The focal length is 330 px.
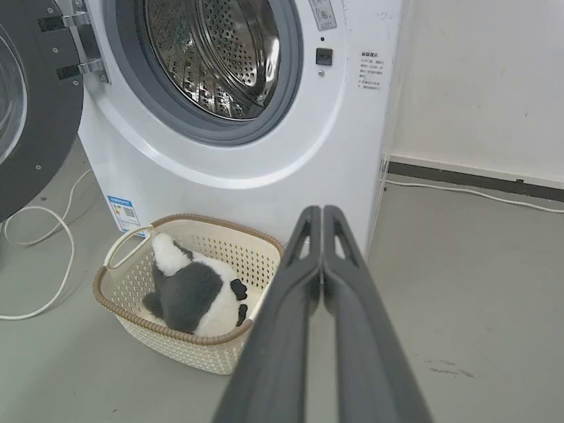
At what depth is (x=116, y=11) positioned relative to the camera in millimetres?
526

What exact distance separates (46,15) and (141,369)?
59.2 cm

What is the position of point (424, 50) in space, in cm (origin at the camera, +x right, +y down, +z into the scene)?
(37.8, -42.8, 82.6)

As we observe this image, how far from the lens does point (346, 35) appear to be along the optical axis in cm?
39.3

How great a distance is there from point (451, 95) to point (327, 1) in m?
0.63

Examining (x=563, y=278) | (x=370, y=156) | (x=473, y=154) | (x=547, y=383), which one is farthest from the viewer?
(x=473, y=154)

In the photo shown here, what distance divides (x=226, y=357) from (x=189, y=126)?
39.4 cm

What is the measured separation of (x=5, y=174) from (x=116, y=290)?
0.831ft

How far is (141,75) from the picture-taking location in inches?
23.31

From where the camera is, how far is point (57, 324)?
697 mm

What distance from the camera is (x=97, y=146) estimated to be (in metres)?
0.70

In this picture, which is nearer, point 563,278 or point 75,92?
point 75,92

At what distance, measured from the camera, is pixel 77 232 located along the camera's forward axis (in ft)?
3.03

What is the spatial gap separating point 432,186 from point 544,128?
1.106ft

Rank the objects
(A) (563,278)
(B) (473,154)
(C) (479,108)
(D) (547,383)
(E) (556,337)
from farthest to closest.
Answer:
(B) (473,154), (C) (479,108), (A) (563,278), (E) (556,337), (D) (547,383)

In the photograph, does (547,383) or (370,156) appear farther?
(547,383)

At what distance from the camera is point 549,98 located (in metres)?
0.77

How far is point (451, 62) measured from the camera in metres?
0.82

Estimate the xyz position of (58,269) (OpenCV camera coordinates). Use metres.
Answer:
(-0.520, 0.134, 0.821)

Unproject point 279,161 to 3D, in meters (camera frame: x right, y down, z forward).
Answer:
(-0.004, -0.085, 0.565)

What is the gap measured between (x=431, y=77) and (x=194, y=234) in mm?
737

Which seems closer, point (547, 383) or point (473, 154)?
point (547, 383)

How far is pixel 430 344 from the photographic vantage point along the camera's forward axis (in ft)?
2.02
